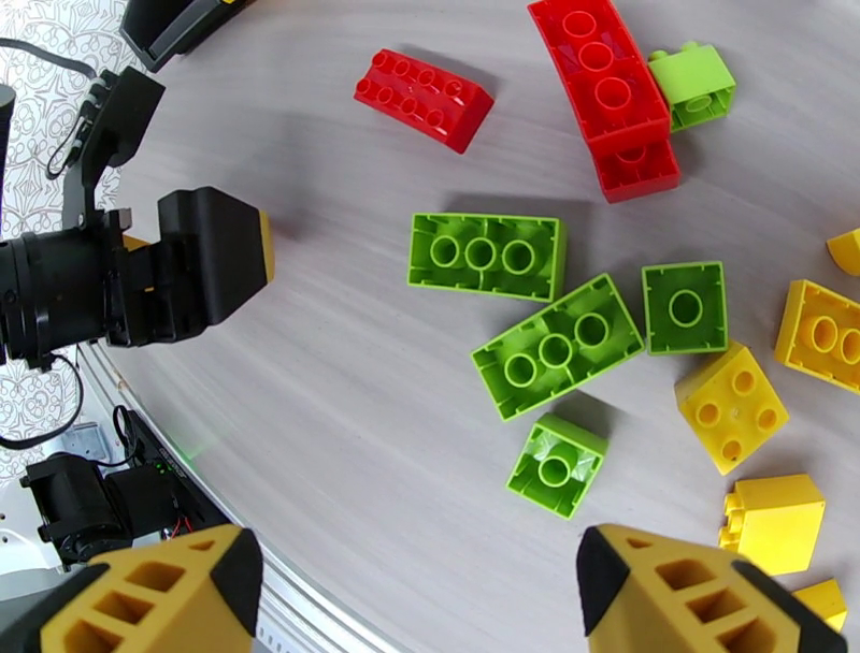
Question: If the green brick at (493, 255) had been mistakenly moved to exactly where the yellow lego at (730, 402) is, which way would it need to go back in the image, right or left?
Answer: left

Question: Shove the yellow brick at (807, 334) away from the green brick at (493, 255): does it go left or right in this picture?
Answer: right

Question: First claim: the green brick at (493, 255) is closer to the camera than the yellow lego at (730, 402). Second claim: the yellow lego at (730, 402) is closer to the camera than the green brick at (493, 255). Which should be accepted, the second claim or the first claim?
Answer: the second claim

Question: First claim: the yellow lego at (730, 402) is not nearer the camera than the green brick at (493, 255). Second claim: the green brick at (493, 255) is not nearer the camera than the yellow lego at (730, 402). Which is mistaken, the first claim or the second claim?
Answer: the first claim

